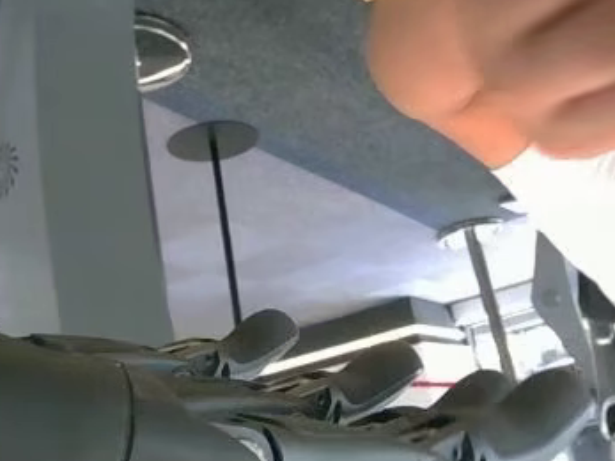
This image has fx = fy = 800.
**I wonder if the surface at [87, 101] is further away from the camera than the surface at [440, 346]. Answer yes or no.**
no

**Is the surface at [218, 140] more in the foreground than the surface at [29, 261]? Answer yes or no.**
no

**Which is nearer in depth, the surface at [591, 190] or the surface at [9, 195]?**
the surface at [591, 190]

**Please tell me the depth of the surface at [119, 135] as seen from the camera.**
about 1.25 m

